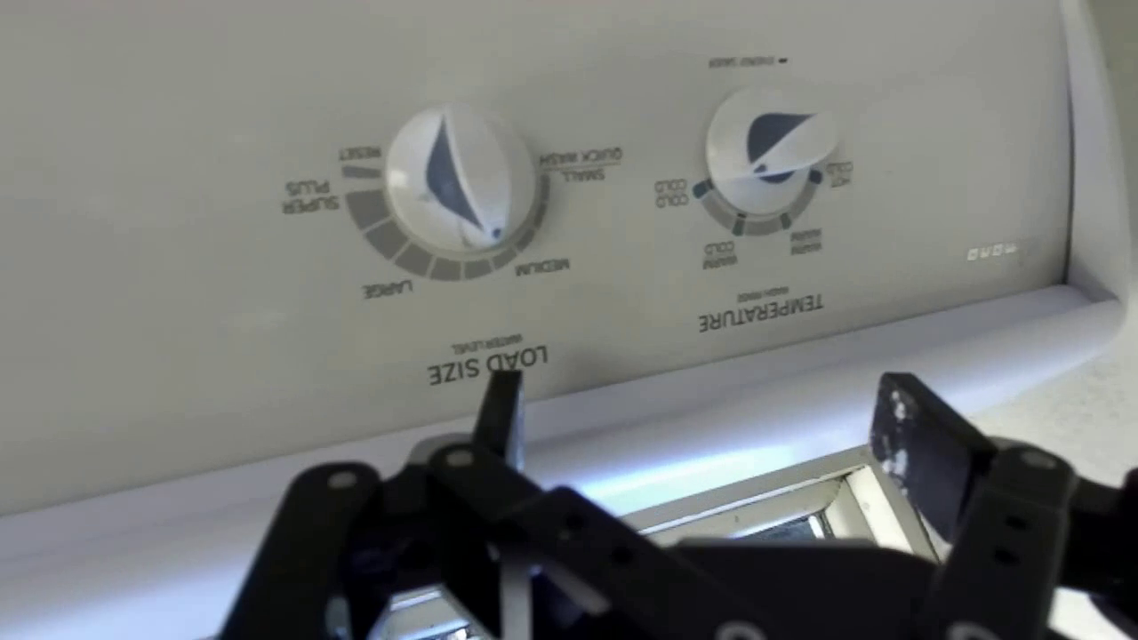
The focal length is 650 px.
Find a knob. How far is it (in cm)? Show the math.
Position in the image: (460, 163)
Edge pixels: (390, 145), (528, 214)
Apparent size = sqrt((528 - 390)^2 + (214 - 145)^2) = 154 px
Actual size: about 4.0 cm
Depth = focal length * actual size / apparent size = 650 * 4.0 / 154 = 16.9 cm
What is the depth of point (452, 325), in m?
0.181
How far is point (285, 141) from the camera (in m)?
0.162
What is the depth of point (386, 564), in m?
0.112
